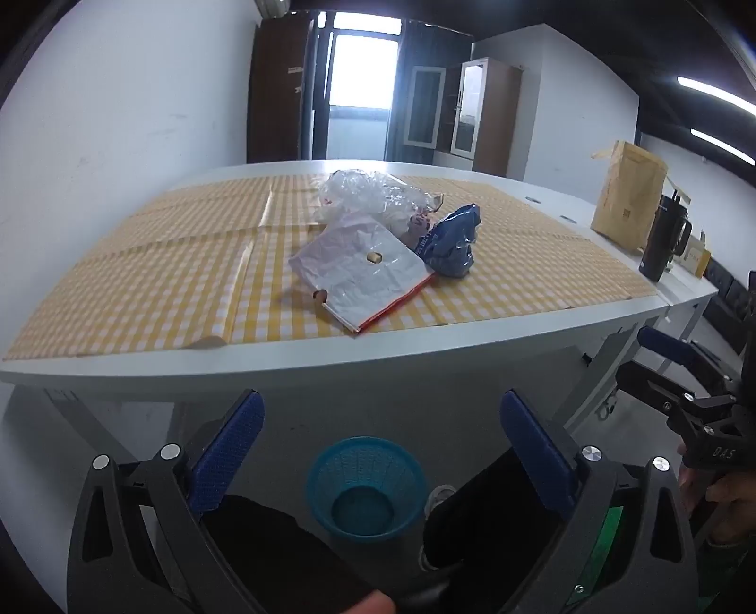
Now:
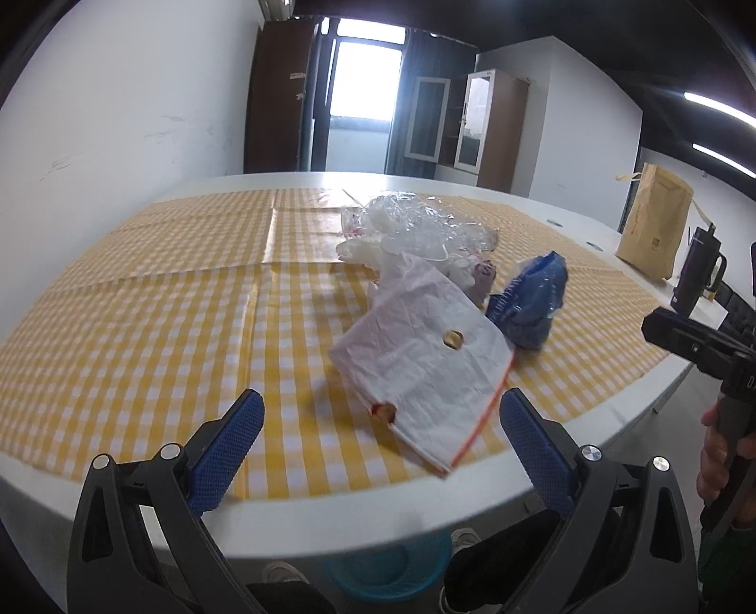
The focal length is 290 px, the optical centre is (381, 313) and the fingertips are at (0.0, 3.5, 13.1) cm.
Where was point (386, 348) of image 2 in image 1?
[326, 260]
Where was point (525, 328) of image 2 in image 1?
[443, 259]
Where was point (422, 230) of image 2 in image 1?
[366, 193]
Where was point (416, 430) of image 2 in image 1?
[339, 306]
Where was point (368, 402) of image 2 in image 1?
[311, 290]
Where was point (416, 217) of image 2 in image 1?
[364, 183]
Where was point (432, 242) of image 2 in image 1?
[373, 200]
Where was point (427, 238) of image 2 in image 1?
[369, 198]
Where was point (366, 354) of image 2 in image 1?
[312, 262]
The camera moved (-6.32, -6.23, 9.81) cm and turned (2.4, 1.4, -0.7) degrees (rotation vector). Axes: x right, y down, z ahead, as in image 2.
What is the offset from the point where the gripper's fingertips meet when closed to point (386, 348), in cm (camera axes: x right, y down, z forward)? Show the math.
Same point in image 1: (326, 260)
Lens distortion: small
Corrected for the turn = (326, 260) rotated by (-2.4, -1.4, 0.7) degrees = (320, 272)
Parallax in y = 272 − 348 = -76 px
Pixels from centre = 272 − 313 = -41 px
Depth = (focal length × move down − pixels from centre × move ahead) / parallax = (290 × (-6.23) − (-41) × 9.81) / (-76) = (-1806.7 − (-402.21)) / (-76) = -1404.49 / (-76) = 18.5 cm
Right of the camera = (x − centre x) × depth / focal length = (386 − 381) × 18.5 / 290 = 0.3 cm
Down from the camera = (y − centre y) × depth / focal length = (348 − 313) × 18.5 / 290 = 2.2 cm
Offset = (right, down, depth) − fingertips = (0.3, 2.2, 18.5) − (0.0, 3.5, 13.1) = (0.3, -1.3, 5.4) cm
Between the fingers? no
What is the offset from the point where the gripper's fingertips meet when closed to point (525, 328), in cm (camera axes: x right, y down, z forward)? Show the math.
Same point in image 1: (443, 259)
Lens distortion: too large to triangulate
Estimated depth ≈ 23.2 cm
Right of the camera ≈ 12.6 cm
Down from the camera ≈ 1.3 cm
Offset = (right, down, depth) − fingertips = (12.6, 1.3, 23.2) − (0.0, 3.5, 13.1) = (12.6, -2.2, 10.1) cm
Between the fingers? no
